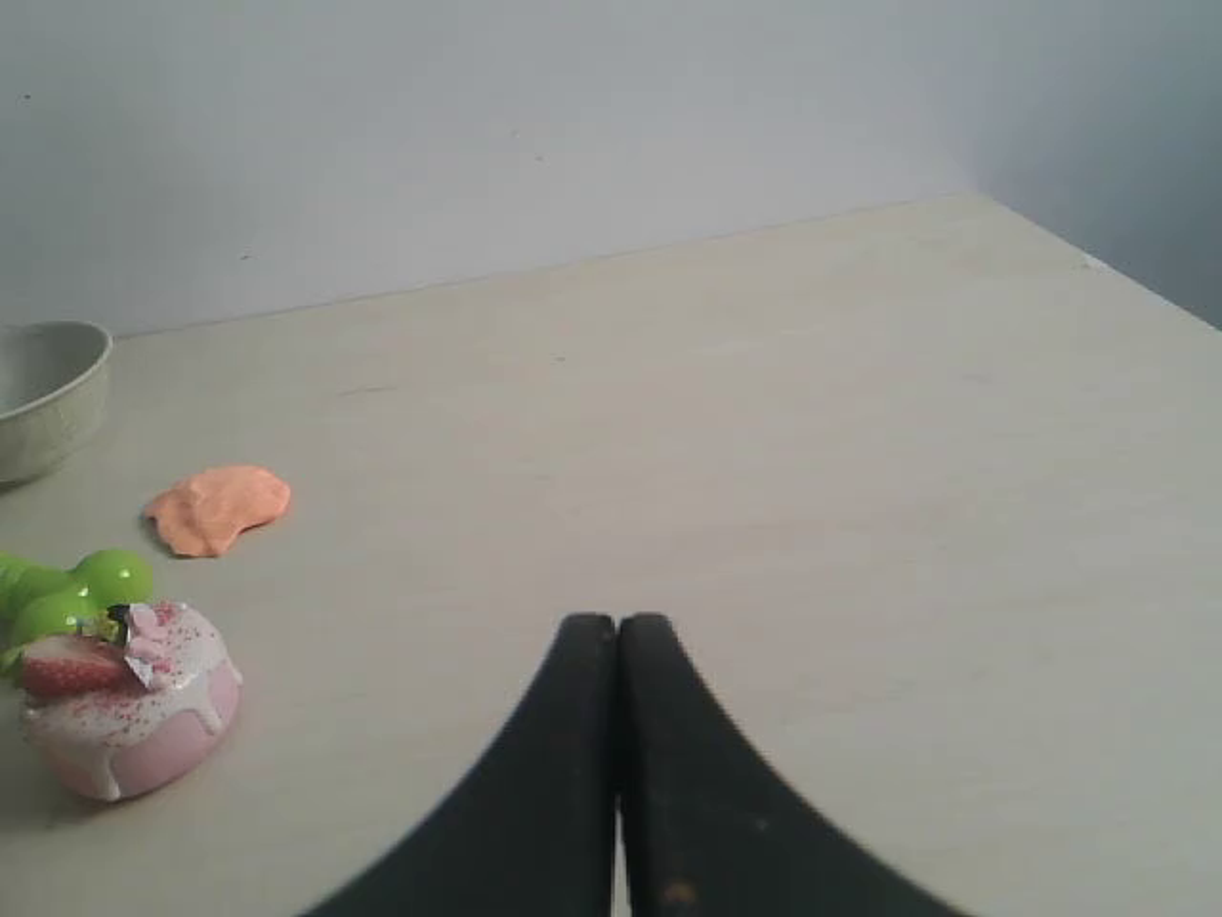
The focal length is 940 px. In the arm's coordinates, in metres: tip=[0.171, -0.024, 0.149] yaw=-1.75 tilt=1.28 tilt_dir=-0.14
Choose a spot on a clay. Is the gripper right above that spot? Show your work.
Clay: pixel (220, 509)
Going straight down, the gripper lands: below the picture
Offset right in the picture ≈ -0.209 m
Offset up in the picture ≈ 0.268 m
Picture right, in the arm's axes = (cos(yaw), sin(yaw)) = (cos(-1.75), sin(-1.75)) = (-0.178, -0.984)
Picture up, in the arm's axes = (-sin(yaw), cos(yaw)) = (0.984, -0.178)
Move = offset right × picture right + offset up × picture up = -0.209 × (-0.178, -0.984) + 0.268 × (0.984, -0.178) = (0.301, 0.158) m
Goal = tip + move = (0.171, -0.024) + (0.301, 0.158) = (0.472, 0.134) m
Distance to move = √(0.301² + 0.158²) = 0.340 m
Lined up (within 0.02 m)? 0.340 ≥ 0.02, so no
